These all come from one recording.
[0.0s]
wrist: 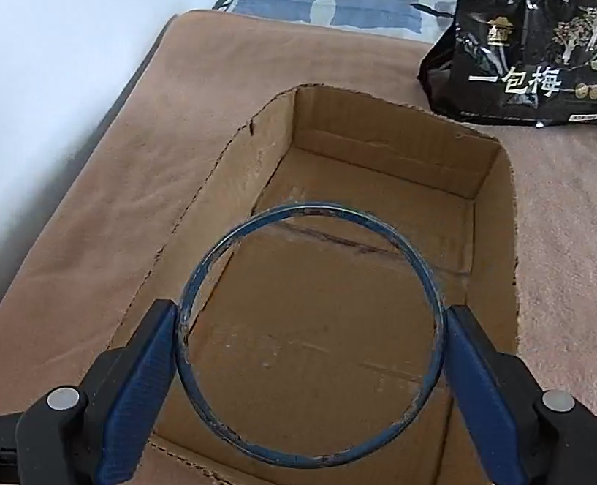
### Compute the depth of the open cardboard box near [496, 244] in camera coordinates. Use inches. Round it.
10 inches.

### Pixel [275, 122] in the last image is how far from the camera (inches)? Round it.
12 inches.

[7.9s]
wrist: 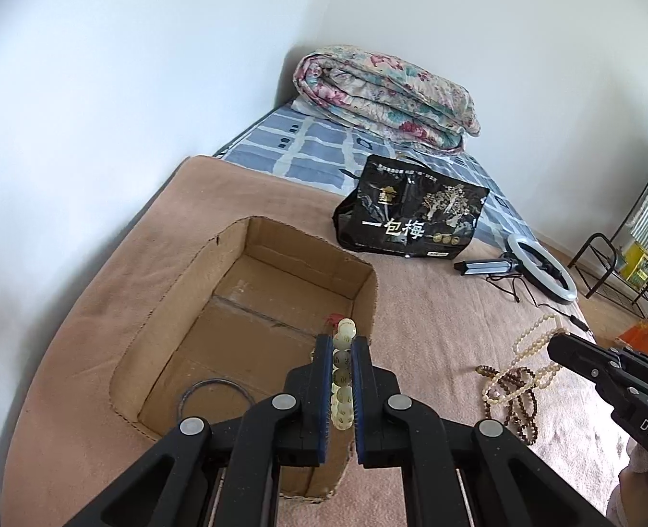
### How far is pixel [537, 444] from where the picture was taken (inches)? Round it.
10 inches.

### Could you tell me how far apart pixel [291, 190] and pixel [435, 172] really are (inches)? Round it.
10 inches.

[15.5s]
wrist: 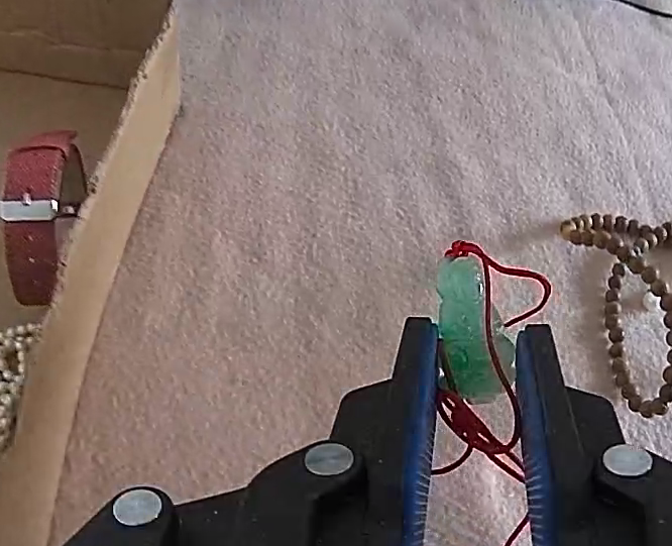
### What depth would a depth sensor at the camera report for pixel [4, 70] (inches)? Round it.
11 inches.

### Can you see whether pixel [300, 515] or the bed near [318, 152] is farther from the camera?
The bed near [318, 152].

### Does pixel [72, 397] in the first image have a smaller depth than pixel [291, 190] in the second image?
Yes.

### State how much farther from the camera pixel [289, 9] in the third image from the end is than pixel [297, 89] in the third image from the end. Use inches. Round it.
10 inches.

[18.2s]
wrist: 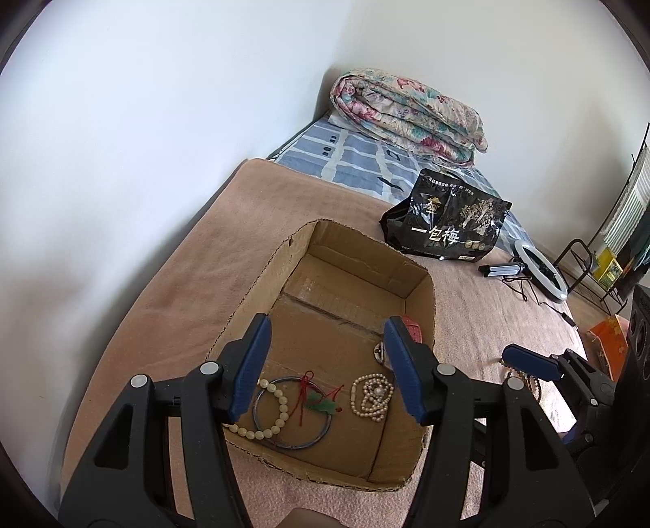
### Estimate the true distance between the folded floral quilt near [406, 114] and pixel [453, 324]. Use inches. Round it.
36 inches.

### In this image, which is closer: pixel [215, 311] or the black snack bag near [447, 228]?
Pixel [215, 311].

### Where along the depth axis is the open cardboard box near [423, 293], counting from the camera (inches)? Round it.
12 inches.

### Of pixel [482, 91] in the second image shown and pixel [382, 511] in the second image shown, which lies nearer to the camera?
Pixel [382, 511] in the second image shown.

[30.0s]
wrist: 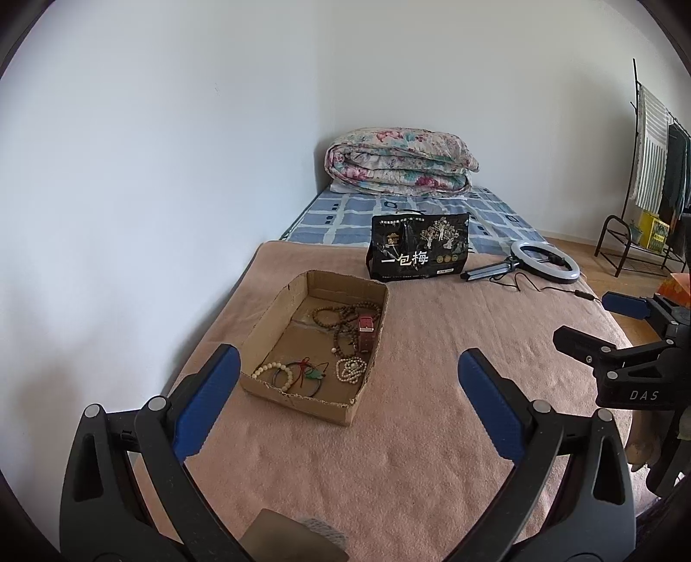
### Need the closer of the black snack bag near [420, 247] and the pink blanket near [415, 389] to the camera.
The pink blanket.

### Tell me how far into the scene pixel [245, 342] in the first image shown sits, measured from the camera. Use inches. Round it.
10 inches.

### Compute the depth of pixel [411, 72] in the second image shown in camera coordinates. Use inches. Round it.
35 inches.

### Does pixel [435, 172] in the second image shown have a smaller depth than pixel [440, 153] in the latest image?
Yes.

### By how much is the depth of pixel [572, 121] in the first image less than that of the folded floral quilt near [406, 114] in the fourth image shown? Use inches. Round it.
19 inches.

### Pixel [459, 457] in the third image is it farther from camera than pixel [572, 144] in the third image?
No.

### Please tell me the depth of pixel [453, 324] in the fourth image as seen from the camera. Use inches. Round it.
13 inches.

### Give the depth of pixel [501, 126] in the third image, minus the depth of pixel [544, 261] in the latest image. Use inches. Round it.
-15 inches.

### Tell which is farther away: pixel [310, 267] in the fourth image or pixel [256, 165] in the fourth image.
Pixel [256, 165] in the fourth image.

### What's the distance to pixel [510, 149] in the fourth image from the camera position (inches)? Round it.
49 inches.

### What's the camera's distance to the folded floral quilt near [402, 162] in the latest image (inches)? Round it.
46 inches.

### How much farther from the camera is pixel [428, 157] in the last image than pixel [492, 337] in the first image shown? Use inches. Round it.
35 inches.

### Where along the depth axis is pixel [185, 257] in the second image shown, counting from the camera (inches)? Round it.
13 inches.

